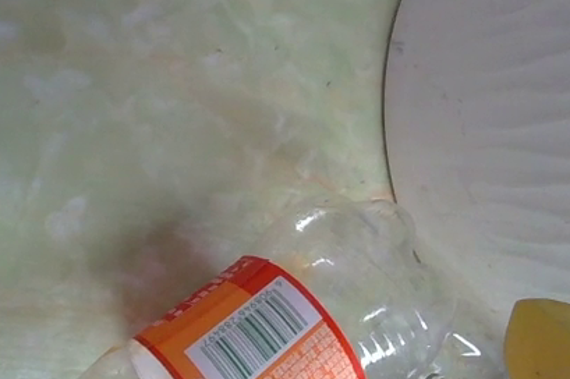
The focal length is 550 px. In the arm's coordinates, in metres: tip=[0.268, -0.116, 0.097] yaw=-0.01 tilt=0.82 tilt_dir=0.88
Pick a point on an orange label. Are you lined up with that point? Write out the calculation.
Orange label: at (271, 372)
Going straight down, the gripper lands at: (92, 239)
Offset right in the picture: about 0.027 m
Offset up in the picture: about -0.028 m
Picture right, in the arm's axes = (cos(yaw), sin(yaw)) = (cos(-0.01), sin(-0.01)) = (1.000, -0.010)
Picture up, in the arm's axes = (-sin(yaw), cos(yaw)) = (0.010, 1.000)
Move = offset right * picture right + offset up * picture up = 0.027 * (1.000, -0.010) + (-0.028) * (0.010, 1.000) = (0.027, -0.028) m
New position = tip + move = (0.268, -0.116) + (0.027, -0.028) = (0.295, -0.144) m
Length of the move = sqrt(0.027^2 + (-0.028)^2) = 0.039 m
Lined up (within 0.02 m)? 0.039 >= 0.02, so no
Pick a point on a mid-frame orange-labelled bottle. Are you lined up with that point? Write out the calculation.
Mid-frame orange-labelled bottle: at (311, 330)
Going straight down, the gripper lands at: (92, 239)
Offset right in the picture: about 0.040 m
Offset up in the picture: about -0.020 m
Picture right, in the arm's axes = (cos(yaw), sin(yaw)) = (cos(-0.01), sin(-0.01)) = (1.000, -0.010)
Picture up, in the arm's axes = (-sin(yaw), cos(yaw)) = (0.010, 1.000)
Move = offset right * picture right + offset up * picture up = 0.040 * (1.000, -0.010) + (-0.020) * (0.010, 1.000) = (0.040, -0.020) m
New position = tip + move = (0.268, -0.116) + (0.040, -0.020) = (0.308, -0.136) m
Length of the move = sqrt(0.040^2 + (-0.020)^2) = 0.045 m
Lined up (within 0.02 m)? 0.045 >= 0.02, so no
